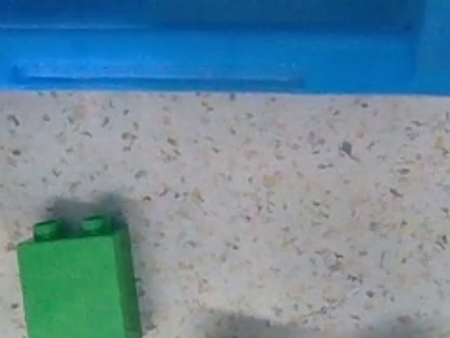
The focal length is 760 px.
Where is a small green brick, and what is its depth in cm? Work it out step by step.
Pixel: (79, 283)
Edge pixels: (24, 295), (133, 281)
Size in pixels = √((133 − 24)² + (295 − 281)²) = 110 px
True size ≈ 3.4 cm
Depth = focal length × true size / size in pixels = 760 × 3.4 / 110 = 23.5 cm
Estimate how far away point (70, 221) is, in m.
0.247
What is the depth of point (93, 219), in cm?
23.6
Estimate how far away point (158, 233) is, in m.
0.245
